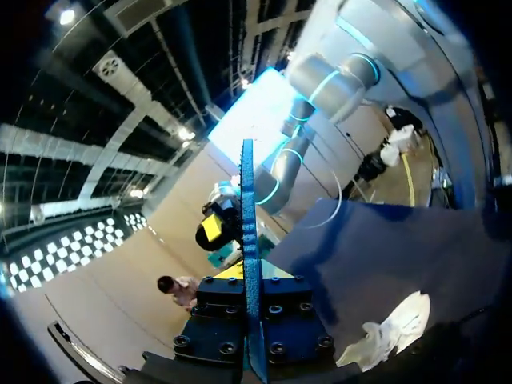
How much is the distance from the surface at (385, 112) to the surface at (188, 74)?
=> Around 470 cm
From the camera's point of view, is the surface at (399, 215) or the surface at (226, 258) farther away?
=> The surface at (226, 258)
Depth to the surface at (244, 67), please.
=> Around 469 cm
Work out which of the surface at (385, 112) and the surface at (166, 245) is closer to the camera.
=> The surface at (385, 112)
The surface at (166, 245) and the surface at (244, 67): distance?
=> Around 588 cm
